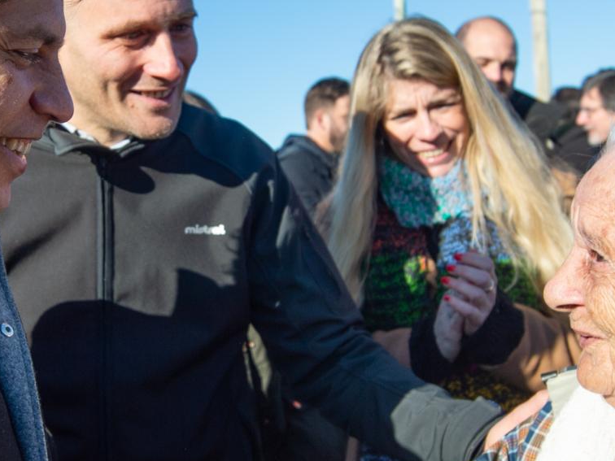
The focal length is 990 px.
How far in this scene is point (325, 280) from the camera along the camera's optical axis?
276 centimetres

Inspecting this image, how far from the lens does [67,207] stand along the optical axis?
2.42m

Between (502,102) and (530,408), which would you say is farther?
(502,102)

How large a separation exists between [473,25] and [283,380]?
12.1ft

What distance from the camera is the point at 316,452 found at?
138 inches

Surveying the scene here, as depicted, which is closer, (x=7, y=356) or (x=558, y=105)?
(x=7, y=356)

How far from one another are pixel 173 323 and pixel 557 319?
1363 millimetres

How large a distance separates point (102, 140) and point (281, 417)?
139 centimetres

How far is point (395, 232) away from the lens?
11.7 ft

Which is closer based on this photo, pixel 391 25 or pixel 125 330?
pixel 125 330

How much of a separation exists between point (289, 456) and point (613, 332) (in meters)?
1.97

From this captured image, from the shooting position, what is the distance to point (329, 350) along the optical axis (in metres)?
2.69

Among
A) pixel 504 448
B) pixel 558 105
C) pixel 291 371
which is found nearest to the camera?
pixel 504 448

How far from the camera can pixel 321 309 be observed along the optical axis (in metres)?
2.69

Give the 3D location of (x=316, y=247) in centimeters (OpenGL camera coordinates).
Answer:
(2, -5, -279)

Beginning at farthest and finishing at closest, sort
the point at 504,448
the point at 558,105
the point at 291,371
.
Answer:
1. the point at 558,105
2. the point at 291,371
3. the point at 504,448

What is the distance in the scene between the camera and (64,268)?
7.78 feet

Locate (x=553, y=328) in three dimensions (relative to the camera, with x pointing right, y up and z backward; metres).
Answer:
(0.76, -0.31, -3.10)

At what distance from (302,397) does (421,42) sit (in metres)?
1.50

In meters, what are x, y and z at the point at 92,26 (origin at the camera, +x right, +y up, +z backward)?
(-0.54, 0.51, -2.50)

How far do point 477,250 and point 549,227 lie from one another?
40 cm

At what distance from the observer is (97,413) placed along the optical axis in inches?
90.8

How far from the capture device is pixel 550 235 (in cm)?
347
